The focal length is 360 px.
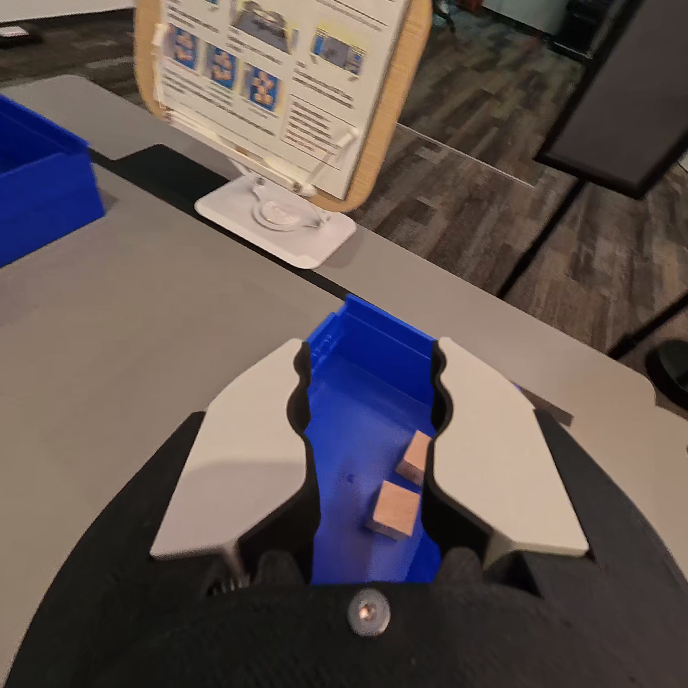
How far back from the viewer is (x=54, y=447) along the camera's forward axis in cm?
36.6

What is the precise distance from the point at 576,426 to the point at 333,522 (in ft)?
1.18

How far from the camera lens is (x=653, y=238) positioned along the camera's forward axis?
2309mm

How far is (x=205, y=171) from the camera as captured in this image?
2.207ft

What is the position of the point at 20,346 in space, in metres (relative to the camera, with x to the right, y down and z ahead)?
(-0.348, 0.005, 0.425)

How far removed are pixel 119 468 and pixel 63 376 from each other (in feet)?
0.42

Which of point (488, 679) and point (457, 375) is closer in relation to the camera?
point (488, 679)

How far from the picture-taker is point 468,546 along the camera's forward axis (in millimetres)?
65

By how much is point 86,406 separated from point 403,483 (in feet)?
1.12

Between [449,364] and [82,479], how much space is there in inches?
15.23

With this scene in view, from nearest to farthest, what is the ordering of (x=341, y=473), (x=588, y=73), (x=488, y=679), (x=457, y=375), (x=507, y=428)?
(x=488, y=679), (x=507, y=428), (x=457, y=375), (x=341, y=473), (x=588, y=73)

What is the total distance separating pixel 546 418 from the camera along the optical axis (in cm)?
8.6

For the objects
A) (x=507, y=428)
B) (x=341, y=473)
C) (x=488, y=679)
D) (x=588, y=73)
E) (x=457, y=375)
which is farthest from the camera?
(x=588, y=73)

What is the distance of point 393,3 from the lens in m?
0.35

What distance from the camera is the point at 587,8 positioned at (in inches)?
172.30

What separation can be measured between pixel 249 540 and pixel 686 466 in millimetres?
693

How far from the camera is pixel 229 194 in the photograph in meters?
0.64

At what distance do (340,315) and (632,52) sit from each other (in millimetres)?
665

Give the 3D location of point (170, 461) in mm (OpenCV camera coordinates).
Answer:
(-37, 26, 81)

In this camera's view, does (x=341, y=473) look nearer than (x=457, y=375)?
No

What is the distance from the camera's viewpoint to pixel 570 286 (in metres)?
1.84

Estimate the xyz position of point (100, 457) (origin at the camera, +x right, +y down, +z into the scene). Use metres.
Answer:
(-0.233, 0.112, 0.366)

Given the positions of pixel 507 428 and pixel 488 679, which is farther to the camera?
pixel 507 428
